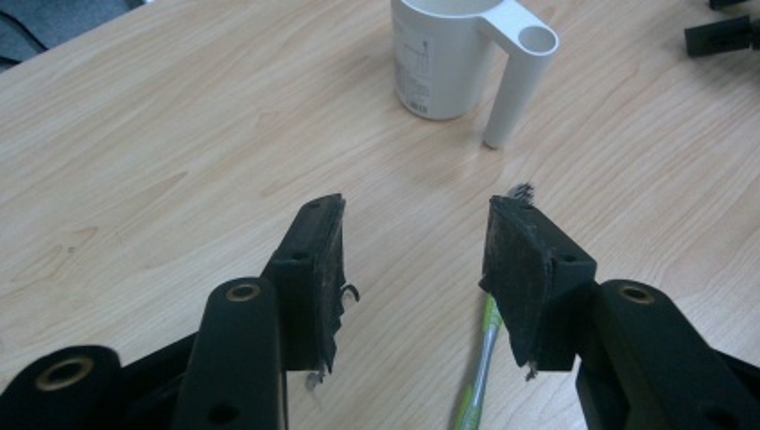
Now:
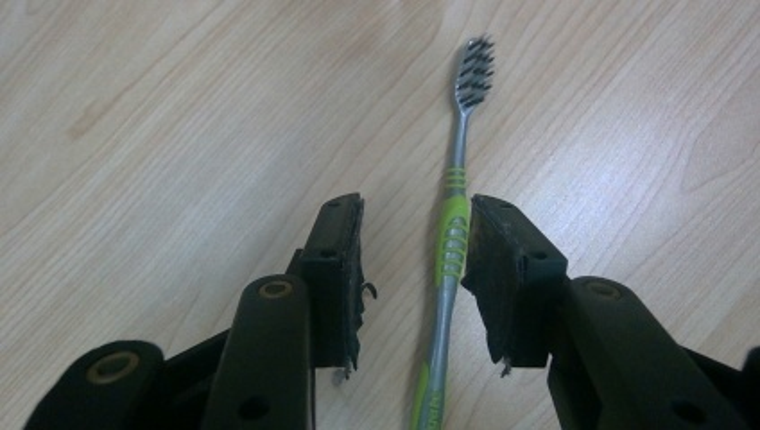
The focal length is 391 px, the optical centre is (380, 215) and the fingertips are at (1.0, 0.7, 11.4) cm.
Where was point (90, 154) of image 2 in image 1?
[269, 207]
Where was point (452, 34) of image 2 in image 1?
[507, 180]
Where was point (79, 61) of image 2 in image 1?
[278, 155]
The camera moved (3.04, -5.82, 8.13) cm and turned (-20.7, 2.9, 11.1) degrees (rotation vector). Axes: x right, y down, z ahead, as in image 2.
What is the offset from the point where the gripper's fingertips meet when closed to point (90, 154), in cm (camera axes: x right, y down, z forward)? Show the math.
Match in image 1: (269, 207)
Lens distortion: small
With the camera's turn undone = (269, 207) rotated by (20.7, -2.9, -11.1) degrees = (225, 84)
Shift in x = 225 - 90 = 135 px
Pixels from centre = 225 - 380 = -155 px
Depth = (focal length * move right - pixels from centre * move ahead) / shift = (391 * 3.04 - (-155) * 8.13) / 135 = (1188.64 - (-1260.15)) / 135 = 2448.79 / 135 = 18.1 cm
Right of the camera: about -13.6 cm
Down from the camera: about -2.8 cm
Offset = (right, down, depth) - fingertips = (-13.6, -2.8, 18.1) - (1.0, 0.7, 11.4) = (-14.6, -3.5, 6.7) cm
Between the fingers? no
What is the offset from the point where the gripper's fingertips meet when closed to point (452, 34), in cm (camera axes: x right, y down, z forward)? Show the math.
Match in image 1: (507, 180)
Lens distortion: small
With the camera's turn undone = (507, 180) rotated by (20.7, -2.9, -11.1) degrees = (474, 3)
Shift in y = 3 - 34 = -31 px
Pixels from centre = 3 - 215 = -212 px
Depth = (focal length * move down - pixels from centre * move ahead) / shift = (391 * (-5.82) - (-212) * 8.13) / (-31) = (-2275.62 - (-1723.56)) / (-31) = -552.06 / (-31) = 17.8 cm
Right of the camera = (x - centre x) * depth / focal length = (452 - 380) * 17.8 / 391 = 3.3 cm
Down from the camera = (y - centre y) * depth / focal length = (34 - 215) * 17.8 / 391 = -8.2 cm
Offset = (right, down, depth) - fingertips = (3.3, -8.2, 17.8) - (1.0, 0.7, 11.4) = (2.3, -8.9, 6.4) cm
Between the fingers? no
